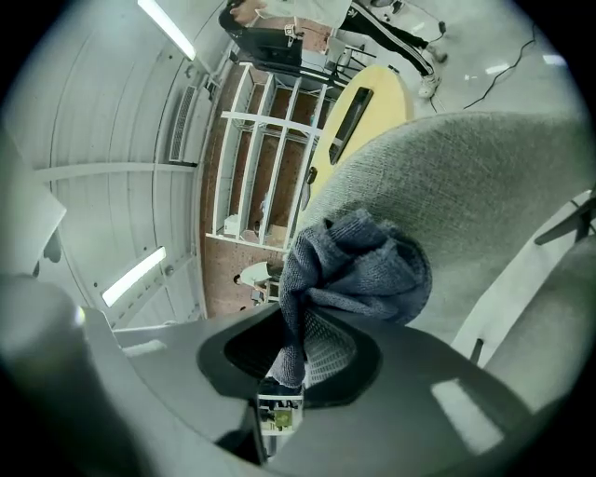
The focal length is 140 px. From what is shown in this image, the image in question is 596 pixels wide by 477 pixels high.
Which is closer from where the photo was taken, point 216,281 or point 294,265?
point 294,265

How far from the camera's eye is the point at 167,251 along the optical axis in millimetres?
2149

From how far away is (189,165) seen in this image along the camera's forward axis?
2.109 metres

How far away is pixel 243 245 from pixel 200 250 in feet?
3.620

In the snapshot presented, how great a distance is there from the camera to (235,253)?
3007 millimetres

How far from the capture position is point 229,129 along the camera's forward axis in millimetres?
1666

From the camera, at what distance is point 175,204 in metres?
2.181

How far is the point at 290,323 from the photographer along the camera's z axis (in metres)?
0.092

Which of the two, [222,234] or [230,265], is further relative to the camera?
[230,265]

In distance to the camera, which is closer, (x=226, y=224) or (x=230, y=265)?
(x=226, y=224)

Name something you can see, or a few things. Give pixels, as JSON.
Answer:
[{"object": "crumpled blue-grey knitted cloth", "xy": [358, 265]}]

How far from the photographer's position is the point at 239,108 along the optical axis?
67.07 inches

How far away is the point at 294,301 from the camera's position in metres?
0.095

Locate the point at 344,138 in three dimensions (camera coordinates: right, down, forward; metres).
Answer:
(0.090, -0.177, 0.225)

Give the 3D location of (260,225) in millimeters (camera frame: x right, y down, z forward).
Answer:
(-643, -141, 2515)

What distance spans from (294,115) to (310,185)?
2452 millimetres

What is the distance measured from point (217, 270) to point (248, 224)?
1508 mm

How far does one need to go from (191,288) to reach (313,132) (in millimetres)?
4557
